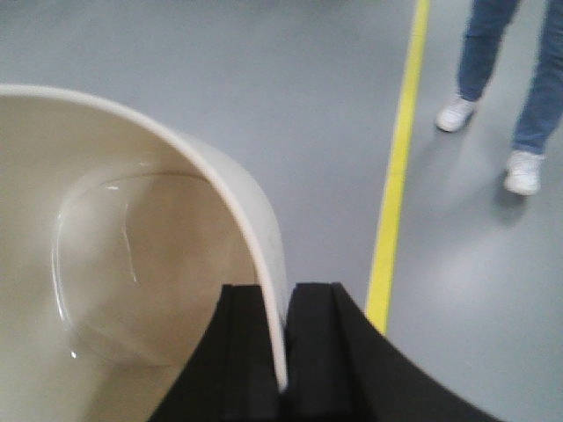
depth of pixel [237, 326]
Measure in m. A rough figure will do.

0.10 m

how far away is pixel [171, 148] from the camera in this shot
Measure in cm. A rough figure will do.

16 cm

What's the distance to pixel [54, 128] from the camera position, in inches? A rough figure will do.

6 in

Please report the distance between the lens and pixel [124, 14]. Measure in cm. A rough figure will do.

224 cm

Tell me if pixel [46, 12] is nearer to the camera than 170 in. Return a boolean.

true

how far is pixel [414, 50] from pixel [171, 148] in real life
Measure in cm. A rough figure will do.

194 cm

